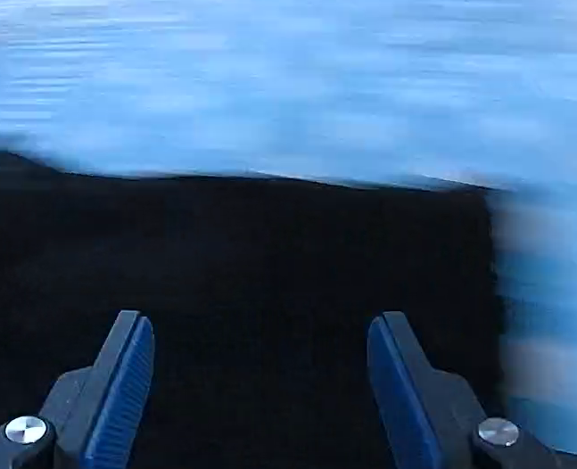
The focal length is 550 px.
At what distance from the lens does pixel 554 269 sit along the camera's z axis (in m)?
0.237

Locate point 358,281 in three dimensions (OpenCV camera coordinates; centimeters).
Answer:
(2.8, 1.9, 21.7)

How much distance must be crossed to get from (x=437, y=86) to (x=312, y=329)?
7.88 inches

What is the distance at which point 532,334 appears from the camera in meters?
0.221

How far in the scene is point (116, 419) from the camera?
0.275 ft

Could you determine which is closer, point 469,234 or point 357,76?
point 469,234

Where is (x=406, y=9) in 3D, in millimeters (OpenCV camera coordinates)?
(94, -173, 393)

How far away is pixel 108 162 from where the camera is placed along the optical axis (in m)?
0.332

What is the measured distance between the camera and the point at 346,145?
0.309 m

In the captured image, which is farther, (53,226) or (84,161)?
(84,161)

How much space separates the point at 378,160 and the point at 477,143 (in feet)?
0.194

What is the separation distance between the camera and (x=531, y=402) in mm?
203

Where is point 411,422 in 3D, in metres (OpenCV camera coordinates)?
(0.020, 0.030, 0.082)

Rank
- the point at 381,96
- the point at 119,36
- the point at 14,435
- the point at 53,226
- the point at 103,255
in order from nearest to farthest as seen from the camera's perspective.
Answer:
the point at 14,435
the point at 103,255
the point at 53,226
the point at 381,96
the point at 119,36

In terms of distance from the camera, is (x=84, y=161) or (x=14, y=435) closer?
(x=14, y=435)

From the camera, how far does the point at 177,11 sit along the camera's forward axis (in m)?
0.440

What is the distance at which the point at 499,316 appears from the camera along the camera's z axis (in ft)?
0.753

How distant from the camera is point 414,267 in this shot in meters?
0.229

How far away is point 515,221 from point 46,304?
9.44 inches

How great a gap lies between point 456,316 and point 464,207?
6.4 centimetres

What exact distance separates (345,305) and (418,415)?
133 millimetres

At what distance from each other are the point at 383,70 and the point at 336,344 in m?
0.211

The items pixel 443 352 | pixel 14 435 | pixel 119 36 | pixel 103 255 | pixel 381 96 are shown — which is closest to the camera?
pixel 14 435
